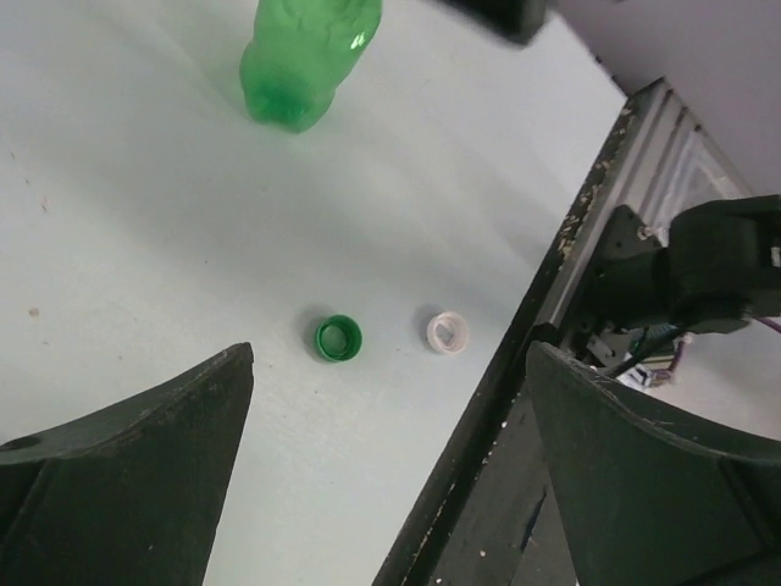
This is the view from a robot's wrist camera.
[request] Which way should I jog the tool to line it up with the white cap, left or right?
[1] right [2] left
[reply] 1
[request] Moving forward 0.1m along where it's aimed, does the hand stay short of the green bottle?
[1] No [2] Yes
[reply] 2
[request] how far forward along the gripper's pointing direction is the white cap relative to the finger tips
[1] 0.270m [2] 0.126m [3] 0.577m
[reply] 2
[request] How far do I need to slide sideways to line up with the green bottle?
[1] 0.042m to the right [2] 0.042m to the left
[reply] 2
